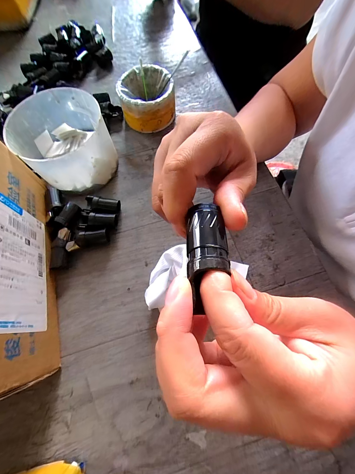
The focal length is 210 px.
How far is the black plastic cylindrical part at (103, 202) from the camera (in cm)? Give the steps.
Opposite edges: (86, 202), (120, 205)
Actual size ≈ 4.7 cm
Size in pixels = √((120 − 86)² + (205 − 202)²) = 34 px
Distance = focal length × actual size ÷ size in pixels = 210 × 4.7 ÷ 34 = 29.0 cm
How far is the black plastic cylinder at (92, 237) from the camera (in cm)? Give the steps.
Opposite edges: (74, 239), (110, 236)
Actual size ≈ 4.7 cm
Size in pixels = √((110 − 74)² + (239 − 236)²) = 36 px
Distance = focal length × actual size ÷ size in pixels = 210 × 4.7 ÷ 36 = 27.4 cm
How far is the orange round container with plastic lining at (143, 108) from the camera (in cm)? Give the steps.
Opposite edges: (145, 64), (145, 133)
Actual size ≈ 11.0 cm
Size in pixels = 133 − 64 = 69 px
Distance = focal length × actual size ÷ size in pixels = 210 × 11.0 ÷ 69 = 33.5 cm
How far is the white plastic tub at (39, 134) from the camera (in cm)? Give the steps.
Opposite edges: (3, 140), (112, 141)
Actual size ≈ 15.1 cm
Size in pixels = √((112 − 3)² + (141 − 140)²) = 109 px
Distance = focal length × actual size ÷ size in pixels = 210 × 15.1 ÷ 109 = 29.1 cm
